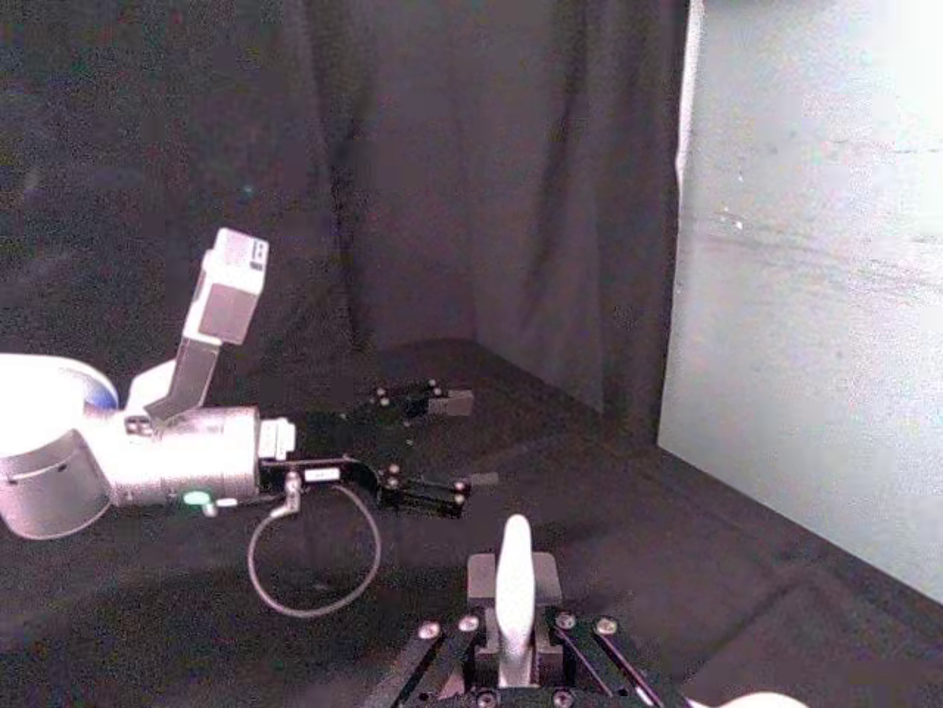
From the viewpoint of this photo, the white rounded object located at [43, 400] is 329 millimeters away.
